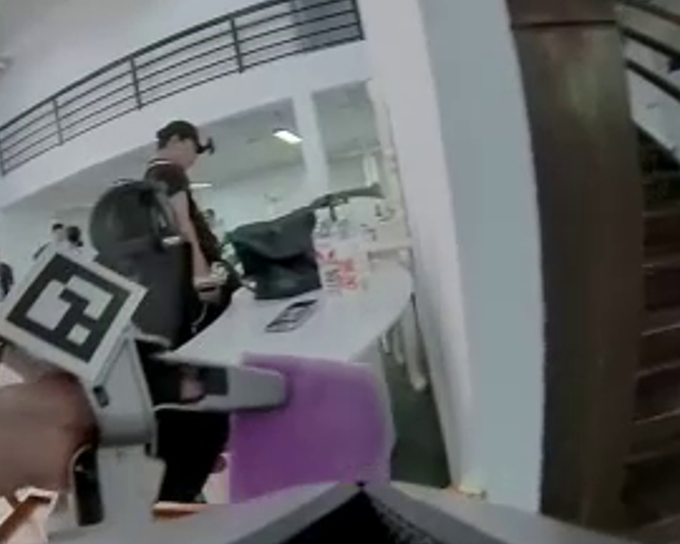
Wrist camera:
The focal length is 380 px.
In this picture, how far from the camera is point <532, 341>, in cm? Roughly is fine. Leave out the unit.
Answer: 42
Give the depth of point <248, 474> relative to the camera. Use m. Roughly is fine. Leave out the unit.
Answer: 0.23
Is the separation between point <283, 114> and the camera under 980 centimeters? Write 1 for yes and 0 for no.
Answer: 1
